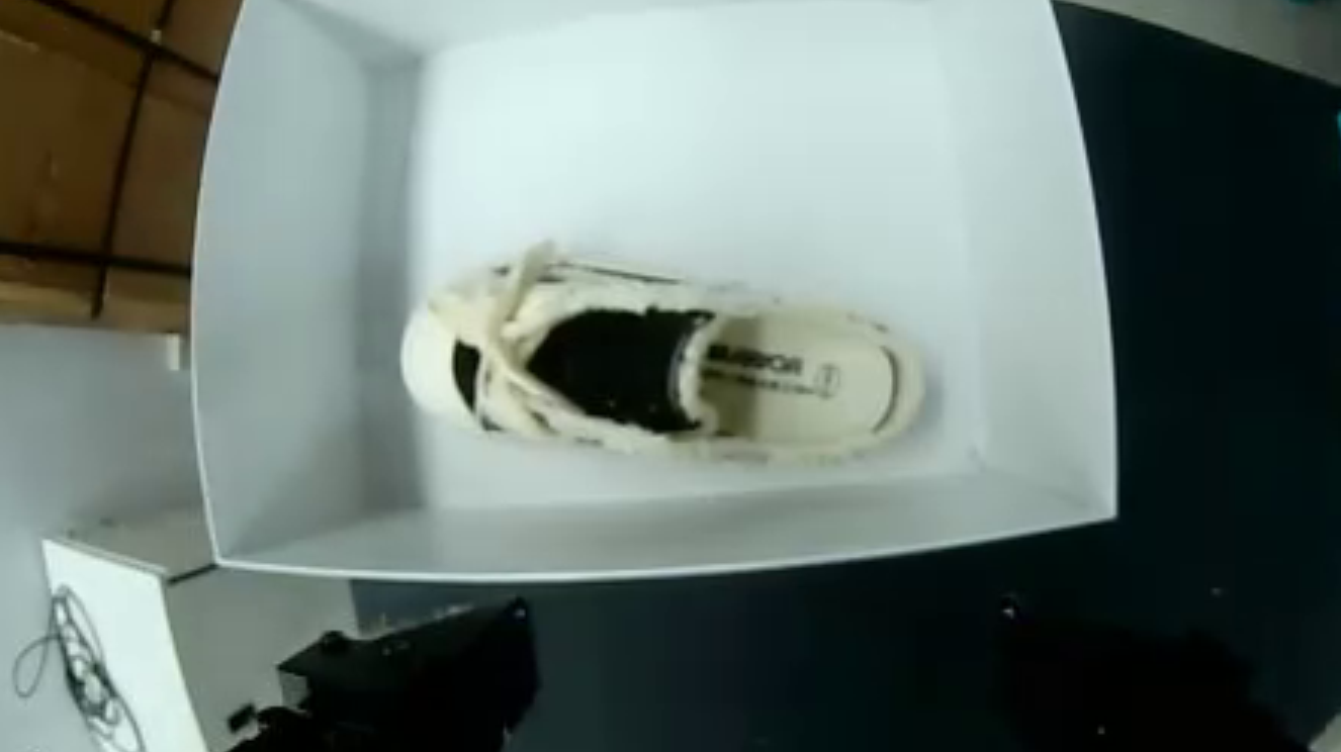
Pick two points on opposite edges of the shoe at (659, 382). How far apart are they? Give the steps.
Real size ≈ 7.2 cm
Opposite edges: (647, 454), (678, 281)
Size in pixels = √((678 − 647)² + (454 − 281)²) = 176 px
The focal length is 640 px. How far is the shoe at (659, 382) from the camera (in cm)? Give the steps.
Depth = focal length × real size / size in pixels = 640 × 7.2 / 176 = 26.2 cm
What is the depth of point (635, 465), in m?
0.340
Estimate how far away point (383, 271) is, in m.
0.338
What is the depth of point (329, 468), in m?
0.301
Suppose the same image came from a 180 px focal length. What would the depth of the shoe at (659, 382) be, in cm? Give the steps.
Depth = focal length × real size / size in pixels = 180 × 7.2 / 176 = 7.4 cm
